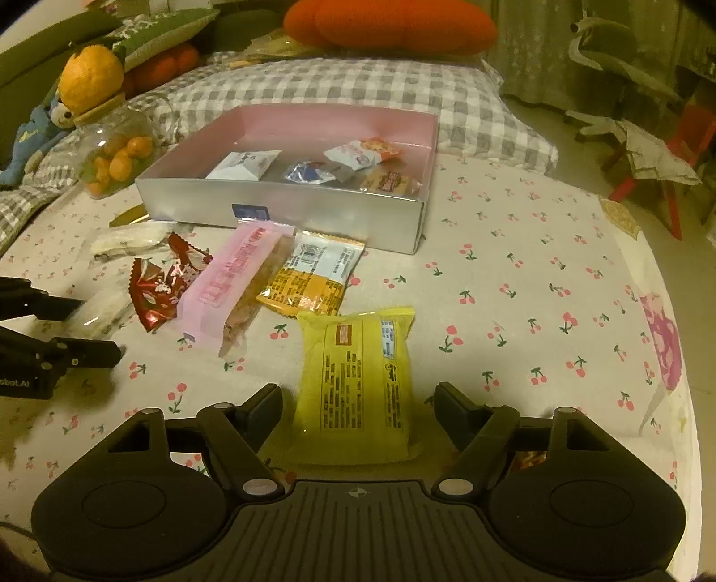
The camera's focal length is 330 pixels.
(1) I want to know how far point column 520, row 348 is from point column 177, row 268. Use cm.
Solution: 21 cm.
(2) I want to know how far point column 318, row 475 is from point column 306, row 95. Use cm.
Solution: 40 cm.
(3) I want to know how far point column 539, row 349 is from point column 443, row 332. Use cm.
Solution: 6 cm.
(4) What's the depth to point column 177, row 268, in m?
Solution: 0.18 m.
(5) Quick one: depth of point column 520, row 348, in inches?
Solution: 7 in.
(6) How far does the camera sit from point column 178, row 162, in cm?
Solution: 28 cm.
